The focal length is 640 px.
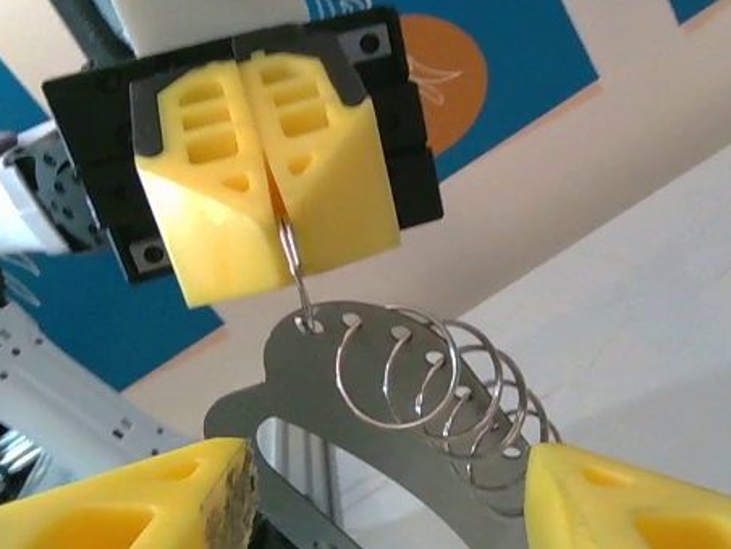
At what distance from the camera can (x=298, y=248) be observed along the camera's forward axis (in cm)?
11.3

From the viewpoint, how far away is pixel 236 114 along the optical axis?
5.32 inches

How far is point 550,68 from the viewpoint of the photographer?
0.713 meters

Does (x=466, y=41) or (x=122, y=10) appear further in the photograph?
(x=466, y=41)

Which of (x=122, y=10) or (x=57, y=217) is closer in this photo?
(x=122, y=10)

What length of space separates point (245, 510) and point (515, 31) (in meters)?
0.700

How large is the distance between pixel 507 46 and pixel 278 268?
2.161ft

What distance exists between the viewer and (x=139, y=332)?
2.561ft

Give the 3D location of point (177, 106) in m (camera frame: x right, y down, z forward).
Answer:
(-0.042, -0.038, 0.142)

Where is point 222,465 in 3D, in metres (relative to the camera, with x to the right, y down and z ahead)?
(-0.018, 0.024, 0.082)

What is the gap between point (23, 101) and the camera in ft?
2.195

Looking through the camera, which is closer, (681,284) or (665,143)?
(681,284)

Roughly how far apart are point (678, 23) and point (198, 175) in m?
0.759

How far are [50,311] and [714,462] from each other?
0.696m

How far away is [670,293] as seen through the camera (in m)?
0.571

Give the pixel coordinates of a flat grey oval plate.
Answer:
[291, 379]

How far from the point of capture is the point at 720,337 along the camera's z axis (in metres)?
0.501

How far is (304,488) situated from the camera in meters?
0.661
